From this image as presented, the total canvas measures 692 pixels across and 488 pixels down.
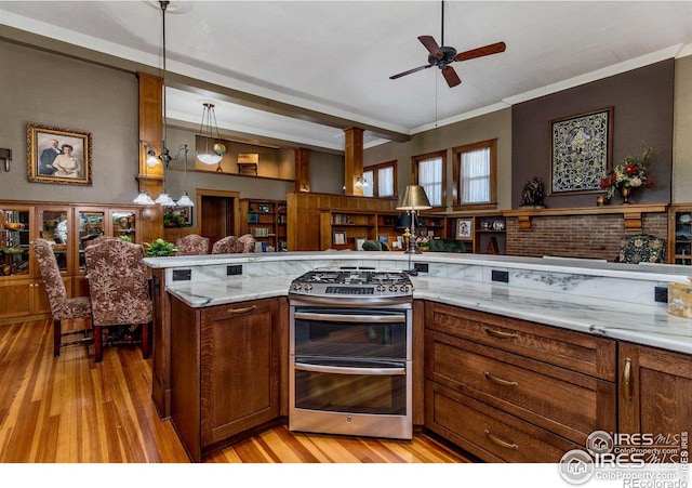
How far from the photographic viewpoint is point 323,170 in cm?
1048

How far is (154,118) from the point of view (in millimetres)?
5195

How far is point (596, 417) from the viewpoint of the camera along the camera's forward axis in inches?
51.4

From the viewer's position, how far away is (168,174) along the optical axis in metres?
7.62

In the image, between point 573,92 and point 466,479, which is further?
point 573,92

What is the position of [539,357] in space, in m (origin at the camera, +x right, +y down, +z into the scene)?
(0.81, 0.48, 1.46)

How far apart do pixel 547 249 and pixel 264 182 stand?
21.9 ft

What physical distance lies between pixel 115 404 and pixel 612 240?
6.57 metres

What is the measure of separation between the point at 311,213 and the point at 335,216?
61 centimetres

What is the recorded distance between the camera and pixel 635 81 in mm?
5246

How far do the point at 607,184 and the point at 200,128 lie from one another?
7.96 meters

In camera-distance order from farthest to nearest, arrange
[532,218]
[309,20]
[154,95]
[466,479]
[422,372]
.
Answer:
[532,218], [154,95], [309,20], [422,372], [466,479]

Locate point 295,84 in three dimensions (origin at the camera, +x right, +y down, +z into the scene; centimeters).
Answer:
(-88, -278, 609)

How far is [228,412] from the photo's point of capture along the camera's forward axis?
185 centimetres

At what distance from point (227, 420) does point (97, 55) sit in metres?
5.19

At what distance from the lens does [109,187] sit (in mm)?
4938

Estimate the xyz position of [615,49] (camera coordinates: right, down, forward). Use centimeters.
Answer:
(381, -275, 491)

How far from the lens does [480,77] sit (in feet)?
19.1

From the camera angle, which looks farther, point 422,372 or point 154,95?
point 154,95

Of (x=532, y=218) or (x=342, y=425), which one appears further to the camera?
(x=532, y=218)

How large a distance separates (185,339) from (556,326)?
70.5 inches

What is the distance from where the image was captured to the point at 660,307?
1552mm

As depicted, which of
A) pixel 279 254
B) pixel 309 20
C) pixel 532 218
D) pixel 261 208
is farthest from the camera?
pixel 261 208
